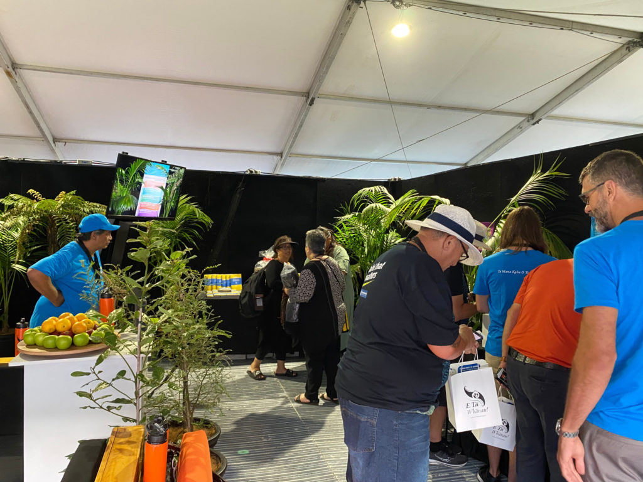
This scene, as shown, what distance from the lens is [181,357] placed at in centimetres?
264

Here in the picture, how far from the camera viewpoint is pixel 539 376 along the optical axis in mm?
2111

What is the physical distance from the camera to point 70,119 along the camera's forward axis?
21.4ft

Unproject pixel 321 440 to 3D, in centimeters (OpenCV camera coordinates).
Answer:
(0, 155, 346)

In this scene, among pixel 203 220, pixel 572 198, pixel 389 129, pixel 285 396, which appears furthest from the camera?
pixel 389 129

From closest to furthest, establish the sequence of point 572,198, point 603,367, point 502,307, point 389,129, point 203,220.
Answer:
point 603,367 < point 502,307 < point 572,198 < point 203,220 < point 389,129

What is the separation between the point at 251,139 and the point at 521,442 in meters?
6.09

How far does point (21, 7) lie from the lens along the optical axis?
4.46 m

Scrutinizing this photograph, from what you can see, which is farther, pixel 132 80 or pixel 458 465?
pixel 132 80

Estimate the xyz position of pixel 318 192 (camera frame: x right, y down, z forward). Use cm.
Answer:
(-5, -69, 642)

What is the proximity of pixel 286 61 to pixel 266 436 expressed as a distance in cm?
422

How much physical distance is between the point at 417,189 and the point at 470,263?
13.5 ft

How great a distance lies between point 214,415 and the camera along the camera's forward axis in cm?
392

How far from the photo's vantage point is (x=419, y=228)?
6.41 ft

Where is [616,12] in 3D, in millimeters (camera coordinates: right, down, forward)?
(3003, -2320, 4523)

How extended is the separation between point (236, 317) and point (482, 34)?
14.4 feet

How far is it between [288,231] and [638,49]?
4736 mm

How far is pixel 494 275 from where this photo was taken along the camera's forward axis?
8.82 ft

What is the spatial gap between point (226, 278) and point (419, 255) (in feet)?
14.3

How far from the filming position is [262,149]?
761cm

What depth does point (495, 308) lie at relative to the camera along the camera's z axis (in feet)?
8.95

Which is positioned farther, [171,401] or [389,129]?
[389,129]
